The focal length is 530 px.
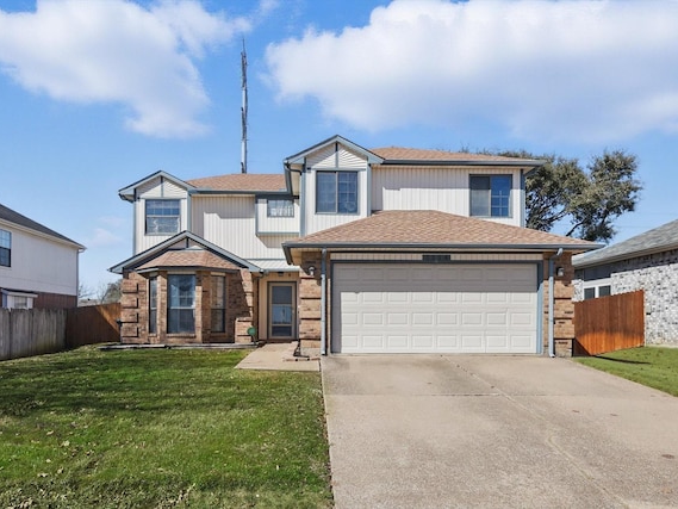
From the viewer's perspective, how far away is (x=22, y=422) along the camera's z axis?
7.00m

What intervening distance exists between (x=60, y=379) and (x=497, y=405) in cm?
842

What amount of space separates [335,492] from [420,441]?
1.78 metres

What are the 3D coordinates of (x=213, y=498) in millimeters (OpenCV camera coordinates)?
(-1038, 2031, 4409)

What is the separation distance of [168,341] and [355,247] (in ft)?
26.1

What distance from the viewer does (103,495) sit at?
453 centimetres

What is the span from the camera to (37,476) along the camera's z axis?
496cm

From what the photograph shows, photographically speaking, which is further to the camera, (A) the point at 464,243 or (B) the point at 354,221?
(B) the point at 354,221

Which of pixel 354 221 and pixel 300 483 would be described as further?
pixel 354 221

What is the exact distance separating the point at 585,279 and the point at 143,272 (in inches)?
707

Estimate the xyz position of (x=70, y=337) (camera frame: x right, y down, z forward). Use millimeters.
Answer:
(-10141, 3156, 20245)

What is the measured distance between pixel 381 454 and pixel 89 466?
2916 mm

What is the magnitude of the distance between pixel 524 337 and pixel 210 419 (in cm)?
881

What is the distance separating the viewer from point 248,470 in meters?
5.01

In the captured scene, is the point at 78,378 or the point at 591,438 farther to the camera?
the point at 78,378

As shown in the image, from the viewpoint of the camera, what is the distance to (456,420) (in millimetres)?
7009

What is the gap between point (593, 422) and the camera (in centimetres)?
691

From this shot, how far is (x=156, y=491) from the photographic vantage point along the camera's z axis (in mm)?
4566

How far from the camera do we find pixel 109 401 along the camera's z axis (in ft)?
27.2

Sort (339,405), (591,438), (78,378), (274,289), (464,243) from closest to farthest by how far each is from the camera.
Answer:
1. (591,438)
2. (339,405)
3. (78,378)
4. (464,243)
5. (274,289)

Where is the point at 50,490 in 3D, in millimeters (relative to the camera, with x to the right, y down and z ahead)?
(-2502, 2049, 4650)

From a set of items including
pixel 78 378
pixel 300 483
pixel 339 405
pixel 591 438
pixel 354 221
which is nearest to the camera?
pixel 300 483

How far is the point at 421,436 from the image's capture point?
6.27m
